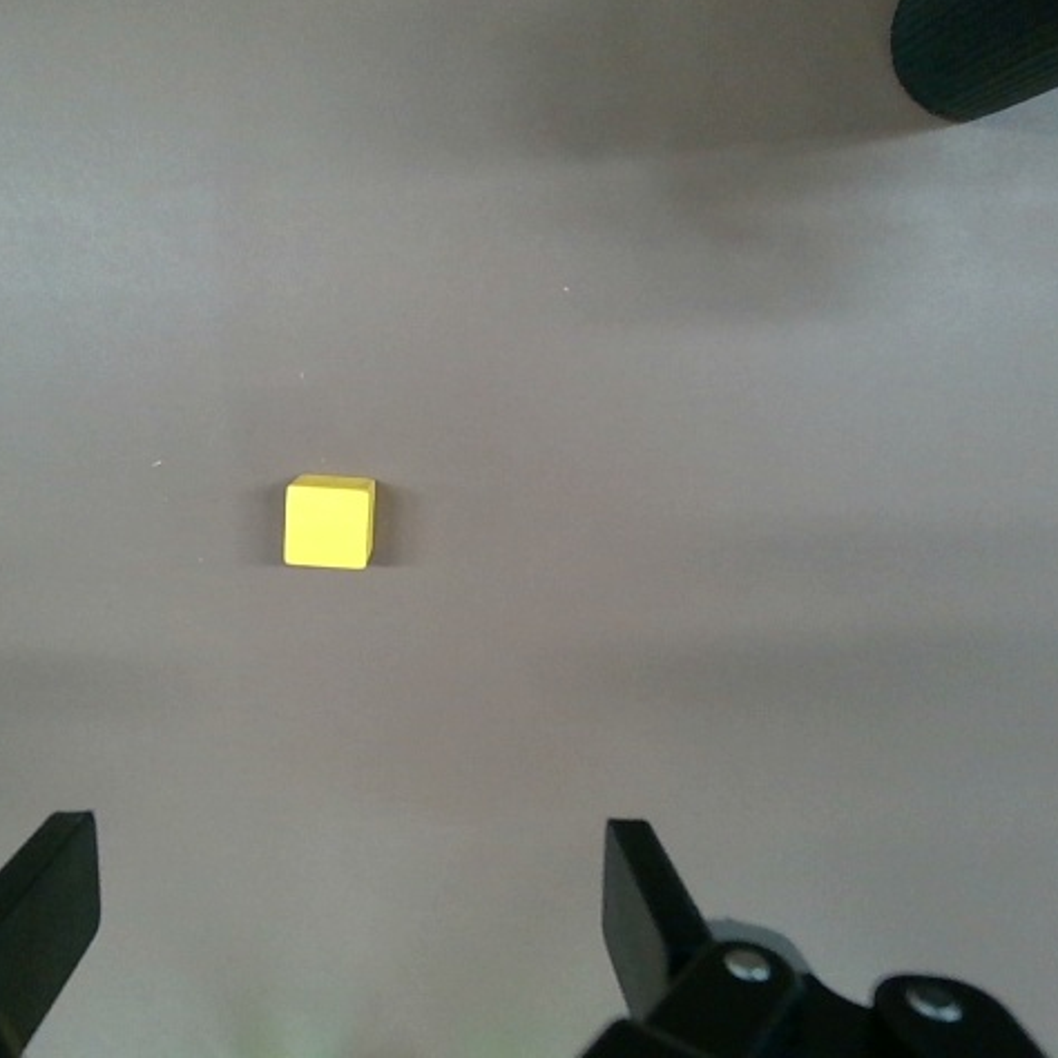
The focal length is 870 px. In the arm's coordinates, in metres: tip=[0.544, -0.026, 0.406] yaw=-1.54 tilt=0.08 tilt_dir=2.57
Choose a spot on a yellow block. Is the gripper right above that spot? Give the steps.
Yellow block: at (329, 505)
Going straight down, the gripper lands at: (420, 505)
Offset right in the picture ~ -0.053 m
Offset up in the picture ~ 0.008 m
Picture right, in the arm's axes = (cos(yaw), sin(yaw)) = (cos(-1.54), sin(-1.54)) = (0.031, -1.000)
Picture up, in the arm's axes = (-sin(yaw), cos(yaw)) = (1.000, 0.031)
Move = offset right * picture right + offset up * picture up = -0.053 * (0.031, -1.000) + 0.008 * (1.000, 0.031) = (0.006, 0.053) m
Goal = tip + move = (0.544, -0.026) + (0.006, 0.053) = (0.550, 0.027) m
Distance to move = sqrt(0.006**2 + 0.053**2) = 0.053 m
Lined up (within 0.02 m)? 0.053 >= 0.02, so no
